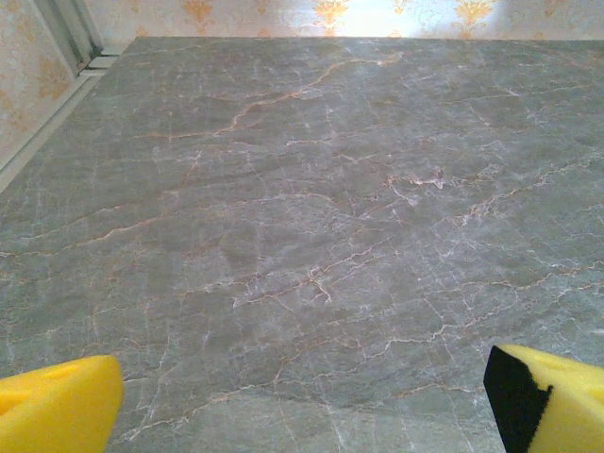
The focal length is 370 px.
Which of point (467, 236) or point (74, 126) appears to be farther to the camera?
point (74, 126)

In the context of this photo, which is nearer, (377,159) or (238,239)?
(238,239)

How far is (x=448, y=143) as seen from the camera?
269mm

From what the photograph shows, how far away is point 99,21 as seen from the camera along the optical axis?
0.421 m

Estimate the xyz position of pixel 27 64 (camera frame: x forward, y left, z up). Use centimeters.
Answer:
(37.6, 27.6, 16.6)

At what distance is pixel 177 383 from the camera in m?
0.168

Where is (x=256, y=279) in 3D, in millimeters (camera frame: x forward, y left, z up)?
(202, 22, -28)

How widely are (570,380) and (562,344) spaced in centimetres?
12.8

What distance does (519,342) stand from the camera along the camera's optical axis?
0.174 meters

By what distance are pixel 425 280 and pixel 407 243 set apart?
0.083 ft

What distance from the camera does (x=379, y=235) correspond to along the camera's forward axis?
21.8 centimetres

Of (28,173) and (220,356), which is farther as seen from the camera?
(28,173)

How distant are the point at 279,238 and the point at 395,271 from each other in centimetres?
6.9

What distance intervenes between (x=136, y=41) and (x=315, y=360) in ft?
1.320

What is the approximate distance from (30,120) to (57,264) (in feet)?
0.830

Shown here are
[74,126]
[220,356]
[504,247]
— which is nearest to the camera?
[220,356]

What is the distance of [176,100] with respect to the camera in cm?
32.2

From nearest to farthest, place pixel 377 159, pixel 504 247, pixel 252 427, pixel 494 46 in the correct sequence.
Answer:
pixel 252 427
pixel 504 247
pixel 377 159
pixel 494 46

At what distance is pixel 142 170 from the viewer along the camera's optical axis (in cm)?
26.4

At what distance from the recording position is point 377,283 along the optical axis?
19.7 cm

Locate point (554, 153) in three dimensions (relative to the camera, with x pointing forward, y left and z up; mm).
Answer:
(258, -180, 52)

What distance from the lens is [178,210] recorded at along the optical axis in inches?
9.32

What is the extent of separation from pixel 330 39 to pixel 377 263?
283mm
